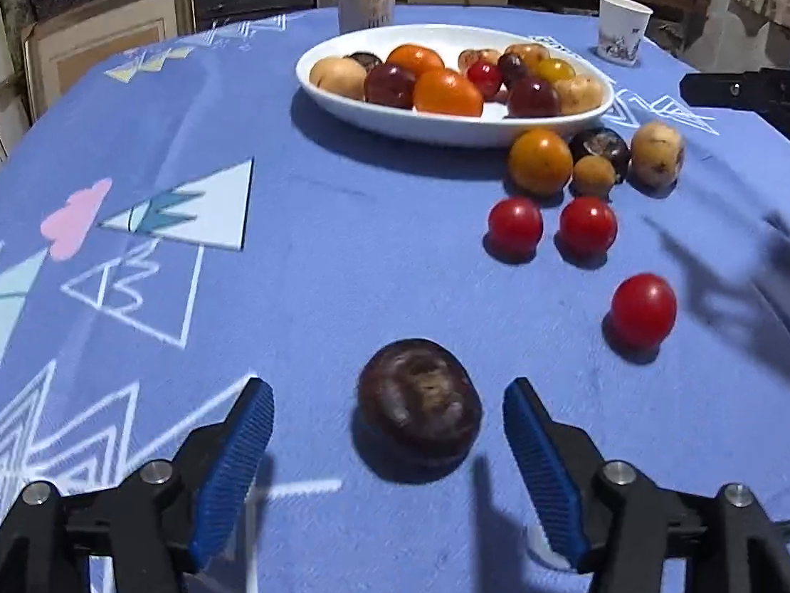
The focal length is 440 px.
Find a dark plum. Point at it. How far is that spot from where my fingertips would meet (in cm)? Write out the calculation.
Where the fingertips would meet: at (386, 392), depth ≈ 13.1 cm
Dark plum: at (419, 411), depth ≈ 12.8 cm
Forward = object depth − fingertip depth = 12.8 − 13.1 = -0.3 cm
Right of the fingertips ≈ 1.0 cm
Down from the fingertips ≈ 0.5 cm
Total distance = √(forward² + right² + down²) = √((-0.3)² + 1.0² + 0.5²) = 1.2 cm
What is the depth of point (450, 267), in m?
0.206
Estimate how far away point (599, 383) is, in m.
0.159
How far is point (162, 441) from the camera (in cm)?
14.3
